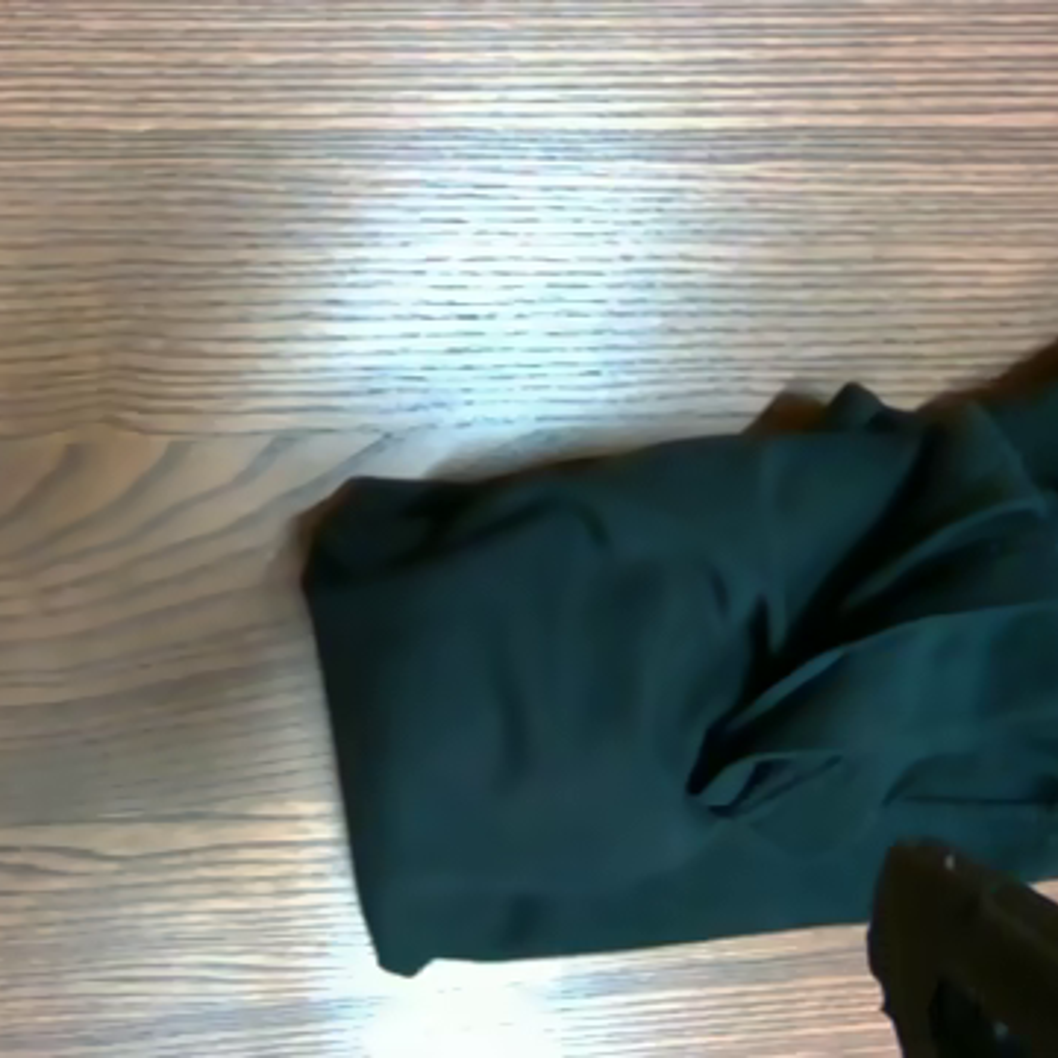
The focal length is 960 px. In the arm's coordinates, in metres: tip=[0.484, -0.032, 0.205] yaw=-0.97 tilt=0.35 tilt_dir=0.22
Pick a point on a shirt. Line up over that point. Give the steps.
Shirt: at (771, 677)
Where the gripper would land: (332, 551)
Error right in the image ≈ 0.141 m
Error up in the image ≈ -0.040 m
Image right, in the arm's axes = (cos(yaw), sin(yaw)) = (cos(-0.97), sin(-0.97)) = (0.565, -0.825)
Image up, in the arm's axes = (-sin(yaw), cos(yaw)) = (0.825, 0.565)
Move = error right * image right + error up * image up = 0.141 * (0.565, -0.825) + (-0.040) * (0.825, 0.565) = (0.047, -0.139) m
New position = tip + move = (0.484, -0.032) + (0.047, -0.139) = (0.531, -0.171) m
Distance to move = sqrt(0.047^2 + (-0.139)^2) = 0.147 m
Lined up before the move (within 0.02 m)? 0.147 >= 0.02, so no
